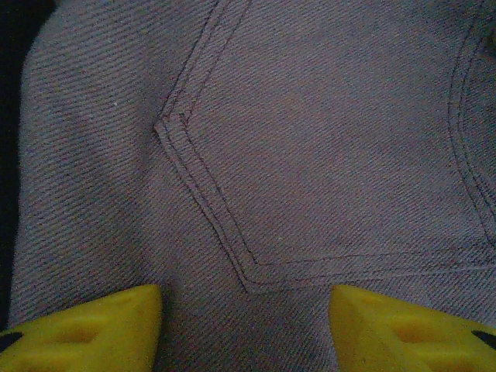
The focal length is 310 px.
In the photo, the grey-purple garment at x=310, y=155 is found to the right of the gripper.
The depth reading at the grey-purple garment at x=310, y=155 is 4.5in.
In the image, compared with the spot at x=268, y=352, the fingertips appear higher.
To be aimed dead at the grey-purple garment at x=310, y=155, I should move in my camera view up.
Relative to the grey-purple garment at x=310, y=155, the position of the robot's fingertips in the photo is lower.
